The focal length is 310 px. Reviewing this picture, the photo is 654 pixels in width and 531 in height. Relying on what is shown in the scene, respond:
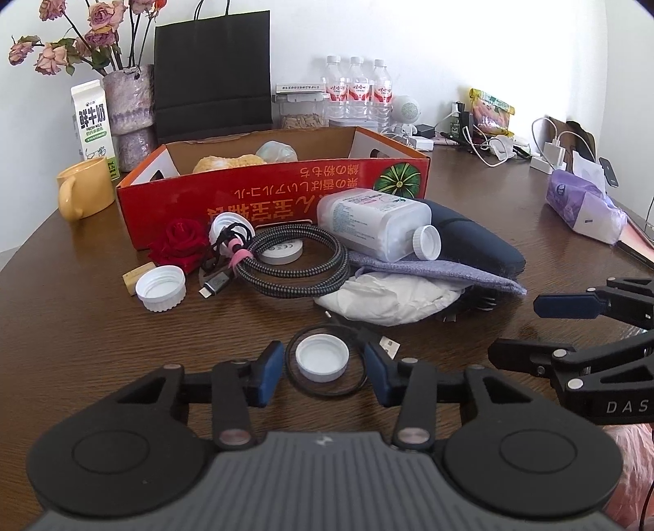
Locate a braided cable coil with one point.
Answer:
(298, 262)

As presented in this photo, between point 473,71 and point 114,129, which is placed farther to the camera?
point 473,71

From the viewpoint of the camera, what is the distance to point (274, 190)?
10.91 inches

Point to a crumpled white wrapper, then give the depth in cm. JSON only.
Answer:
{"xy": [387, 299], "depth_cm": 19.0}

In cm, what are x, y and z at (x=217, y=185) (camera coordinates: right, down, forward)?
(-9.7, -7.9, 25.8)

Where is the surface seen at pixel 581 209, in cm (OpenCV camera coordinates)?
(36.4, -9.0, 31.3)

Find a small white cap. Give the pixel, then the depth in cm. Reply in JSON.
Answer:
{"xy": [323, 361], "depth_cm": 15.9}

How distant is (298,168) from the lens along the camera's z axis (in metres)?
0.271

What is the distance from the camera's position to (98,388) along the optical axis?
0.469ft

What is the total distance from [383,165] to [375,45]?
1.951 ft

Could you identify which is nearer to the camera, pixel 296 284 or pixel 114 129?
pixel 296 284

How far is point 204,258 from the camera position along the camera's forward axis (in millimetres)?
235

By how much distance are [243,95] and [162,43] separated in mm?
227

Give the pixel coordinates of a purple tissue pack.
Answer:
(584,204)

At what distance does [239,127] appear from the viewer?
57.6 cm

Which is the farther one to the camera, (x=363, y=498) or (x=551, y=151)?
(x=551, y=151)

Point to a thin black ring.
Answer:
[359, 382]

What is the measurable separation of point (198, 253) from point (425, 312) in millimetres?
181

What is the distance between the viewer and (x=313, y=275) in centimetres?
21.0

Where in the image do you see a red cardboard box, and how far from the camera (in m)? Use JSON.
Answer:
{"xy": [278, 195], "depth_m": 0.282}

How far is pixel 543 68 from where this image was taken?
734mm

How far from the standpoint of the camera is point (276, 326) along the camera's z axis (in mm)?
196

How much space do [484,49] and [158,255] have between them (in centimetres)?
104.8
